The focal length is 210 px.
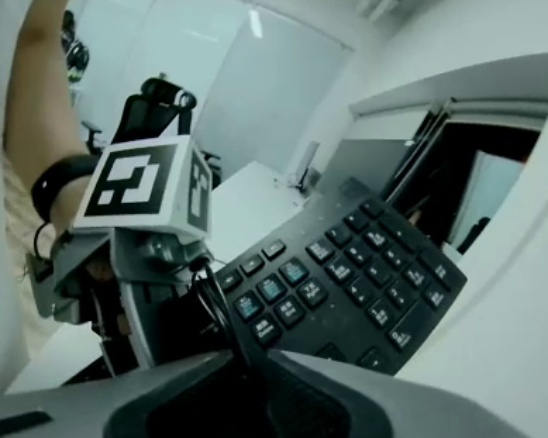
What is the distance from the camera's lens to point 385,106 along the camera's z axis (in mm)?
1572

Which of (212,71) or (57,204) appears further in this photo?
(212,71)

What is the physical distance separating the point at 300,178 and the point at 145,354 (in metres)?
1.774

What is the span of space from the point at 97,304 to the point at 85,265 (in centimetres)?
2.5

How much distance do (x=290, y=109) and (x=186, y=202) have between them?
8.155 ft

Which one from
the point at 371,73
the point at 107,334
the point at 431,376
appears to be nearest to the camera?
the point at 107,334

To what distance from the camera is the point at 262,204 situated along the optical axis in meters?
1.134

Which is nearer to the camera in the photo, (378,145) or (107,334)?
(107,334)

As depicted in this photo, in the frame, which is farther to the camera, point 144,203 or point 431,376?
point 431,376

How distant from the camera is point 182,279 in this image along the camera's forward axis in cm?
15.1

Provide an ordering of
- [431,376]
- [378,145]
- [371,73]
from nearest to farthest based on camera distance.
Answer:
1. [431,376]
2. [378,145]
3. [371,73]

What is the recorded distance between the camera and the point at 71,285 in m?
0.091

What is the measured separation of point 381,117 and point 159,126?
1.790m

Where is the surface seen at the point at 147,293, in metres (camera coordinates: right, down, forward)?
(-0.073, 0.042, 0.105)

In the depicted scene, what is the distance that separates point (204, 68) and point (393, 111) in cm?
194.0

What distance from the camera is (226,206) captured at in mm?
881

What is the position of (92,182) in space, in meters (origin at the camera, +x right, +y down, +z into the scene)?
(-0.113, -0.027, 0.106)

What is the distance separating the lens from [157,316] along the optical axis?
10.4 centimetres

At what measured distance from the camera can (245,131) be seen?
2.359 m

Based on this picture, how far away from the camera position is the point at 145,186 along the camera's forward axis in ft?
0.349

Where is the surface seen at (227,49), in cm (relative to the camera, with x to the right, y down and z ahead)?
(-46.0, -187.7, 202.1)

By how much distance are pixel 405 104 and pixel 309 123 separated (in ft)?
3.777

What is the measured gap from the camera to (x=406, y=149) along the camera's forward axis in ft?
1.319
